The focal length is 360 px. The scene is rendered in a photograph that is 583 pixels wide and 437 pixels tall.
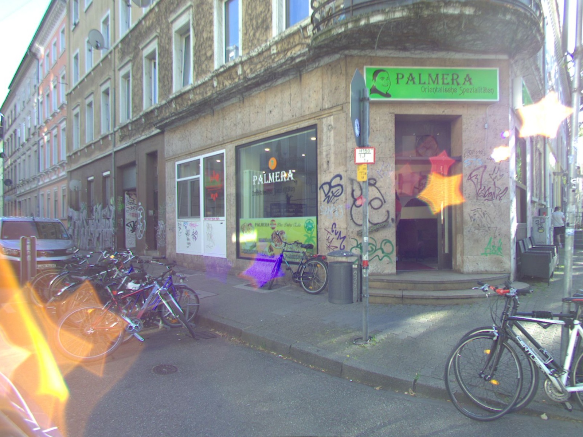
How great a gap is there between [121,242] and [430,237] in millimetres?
12609

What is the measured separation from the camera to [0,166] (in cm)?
4647

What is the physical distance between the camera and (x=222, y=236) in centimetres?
963

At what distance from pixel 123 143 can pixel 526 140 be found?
14237 mm

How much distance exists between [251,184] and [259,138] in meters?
1.21

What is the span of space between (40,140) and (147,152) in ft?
64.0

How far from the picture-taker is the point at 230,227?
9330 millimetres

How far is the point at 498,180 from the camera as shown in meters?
6.55

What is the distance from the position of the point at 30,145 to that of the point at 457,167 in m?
35.4

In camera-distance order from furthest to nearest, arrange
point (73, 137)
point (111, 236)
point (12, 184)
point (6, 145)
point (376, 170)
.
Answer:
point (6, 145), point (12, 184), point (73, 137), point (111, 236), point (376, 170)

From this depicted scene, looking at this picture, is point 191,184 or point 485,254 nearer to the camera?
point 485,254

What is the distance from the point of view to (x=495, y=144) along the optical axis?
21.7 ft

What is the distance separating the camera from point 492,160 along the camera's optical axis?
655cm

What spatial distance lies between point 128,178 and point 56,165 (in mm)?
12999

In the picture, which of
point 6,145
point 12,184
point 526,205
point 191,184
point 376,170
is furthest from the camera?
point 6,145

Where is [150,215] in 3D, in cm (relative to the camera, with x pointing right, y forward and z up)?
(-519, 1372, 10)

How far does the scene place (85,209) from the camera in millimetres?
19431

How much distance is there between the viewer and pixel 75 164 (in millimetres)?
20893

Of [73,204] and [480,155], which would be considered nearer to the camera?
[480,155]

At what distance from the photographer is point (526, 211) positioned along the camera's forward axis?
8377mm

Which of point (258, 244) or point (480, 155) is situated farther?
point (258, 244)

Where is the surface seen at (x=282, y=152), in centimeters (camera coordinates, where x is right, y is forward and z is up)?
(-23, 958, 168)

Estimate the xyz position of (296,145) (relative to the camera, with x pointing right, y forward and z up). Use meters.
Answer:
(0.14, 8.66, 1.69)
